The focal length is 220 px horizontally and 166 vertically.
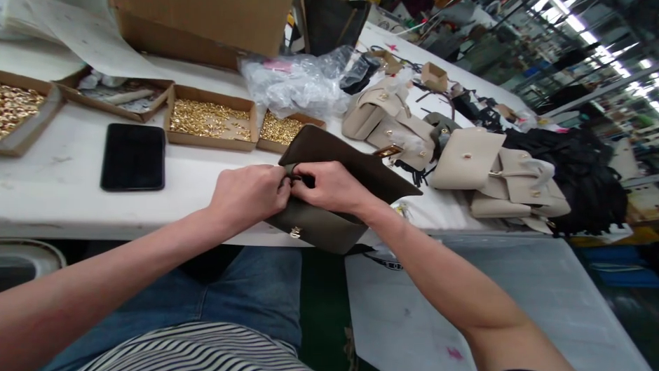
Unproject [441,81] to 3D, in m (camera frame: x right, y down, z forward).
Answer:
(0.597, -0.738, 1.286)

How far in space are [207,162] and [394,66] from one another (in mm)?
1019

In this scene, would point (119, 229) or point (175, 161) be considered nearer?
point (119, 229)

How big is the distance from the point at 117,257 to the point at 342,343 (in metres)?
1.350

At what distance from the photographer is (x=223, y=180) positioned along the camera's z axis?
27.9 centimetres

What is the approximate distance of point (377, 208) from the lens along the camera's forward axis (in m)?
0.307

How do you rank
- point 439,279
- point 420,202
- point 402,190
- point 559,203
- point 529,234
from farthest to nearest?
point 529,234
point 559,203
point 420,202
point 402,190
point 439,279

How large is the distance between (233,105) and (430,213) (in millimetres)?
642

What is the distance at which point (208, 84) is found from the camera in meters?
0.485

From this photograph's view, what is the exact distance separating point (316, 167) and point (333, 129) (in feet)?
1.234

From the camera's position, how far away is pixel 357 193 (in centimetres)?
31.1

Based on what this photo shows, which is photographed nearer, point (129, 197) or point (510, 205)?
point (129, 197)

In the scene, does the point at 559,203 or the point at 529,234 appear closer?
the point at 559,203

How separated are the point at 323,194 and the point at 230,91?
424mm

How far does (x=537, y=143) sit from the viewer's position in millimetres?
983

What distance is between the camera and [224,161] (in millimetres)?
431

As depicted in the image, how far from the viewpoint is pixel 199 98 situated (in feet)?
1.516

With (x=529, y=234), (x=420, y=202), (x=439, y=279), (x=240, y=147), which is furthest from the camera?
(x=529, y=234)

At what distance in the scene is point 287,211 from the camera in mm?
342

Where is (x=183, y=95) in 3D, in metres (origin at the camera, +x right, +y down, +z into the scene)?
(-0.306, -0.250, 0.446)

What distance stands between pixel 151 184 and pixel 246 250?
30.8 cm

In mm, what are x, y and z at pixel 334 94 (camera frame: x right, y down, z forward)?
(10, -298, 560)

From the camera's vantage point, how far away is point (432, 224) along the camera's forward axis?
0.637 meters
